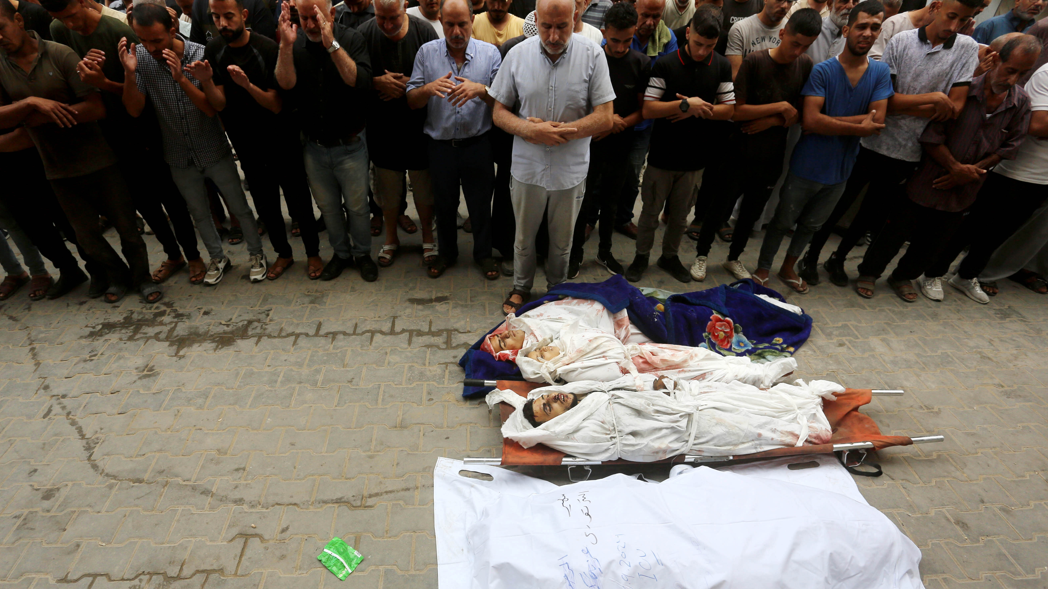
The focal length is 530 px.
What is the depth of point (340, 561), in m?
2.91
